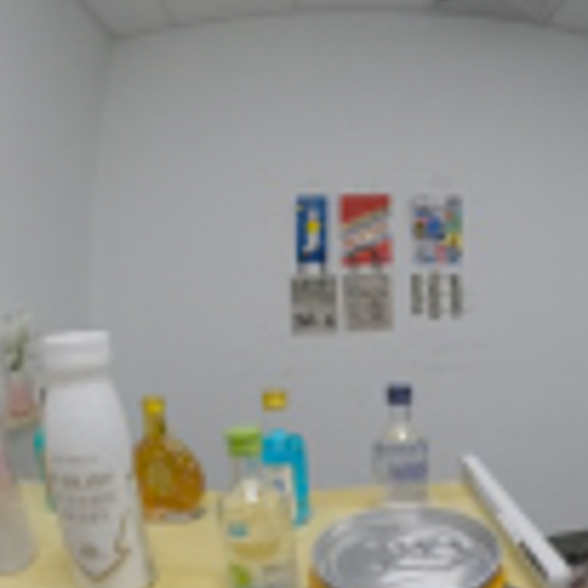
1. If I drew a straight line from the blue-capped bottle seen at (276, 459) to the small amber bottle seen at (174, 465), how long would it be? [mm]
80 millimetres.
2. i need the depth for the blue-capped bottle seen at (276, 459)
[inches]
12.8 inches.
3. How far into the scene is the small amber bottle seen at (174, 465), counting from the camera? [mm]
343 millimetres.
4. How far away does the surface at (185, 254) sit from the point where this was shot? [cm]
209.3 centimetres.
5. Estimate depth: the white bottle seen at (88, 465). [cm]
23.1 centimetres.
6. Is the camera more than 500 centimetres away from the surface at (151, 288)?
No.
